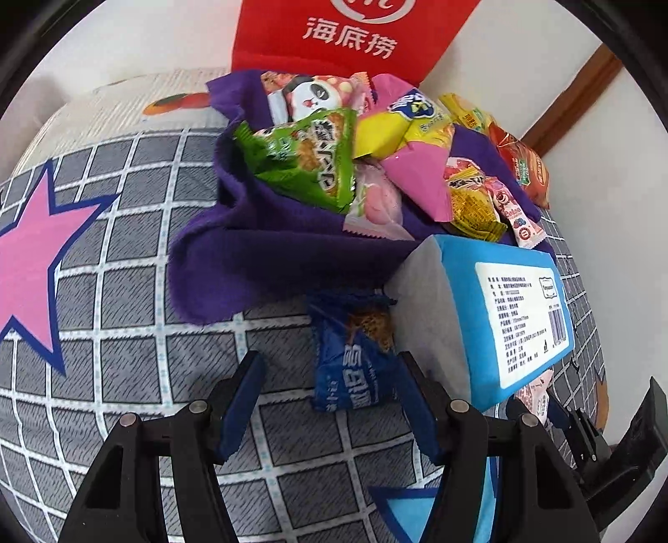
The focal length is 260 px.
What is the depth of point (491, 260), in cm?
11.7
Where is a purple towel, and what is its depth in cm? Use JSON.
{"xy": [261, 246], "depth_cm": 10.5}
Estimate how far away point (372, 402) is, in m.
0.120
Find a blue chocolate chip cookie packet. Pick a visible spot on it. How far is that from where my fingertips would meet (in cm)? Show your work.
Where the fingertips would meet: pixel (329, 356), depth ~ 13.1 cm
Blue chocolate chip cookie packet: pixel (355, 361), depth ~ 11.7 cm
Forward = object depth - fingertip depth = 11.7 - 13.1 = -1.4 cm
Right of the fingertips ~ 1.3 cm
Down from the fingertips ~ -0.1 cm
Distance = sqrt(forward**2 + right**2 + down**2) = sqrt((-1.4)**2 + 1.3**2 + (-0.1)**2) = 1.9 cm
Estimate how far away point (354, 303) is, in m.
0.137
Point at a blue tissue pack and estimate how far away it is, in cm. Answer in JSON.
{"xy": [481, 315], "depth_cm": 10.1}
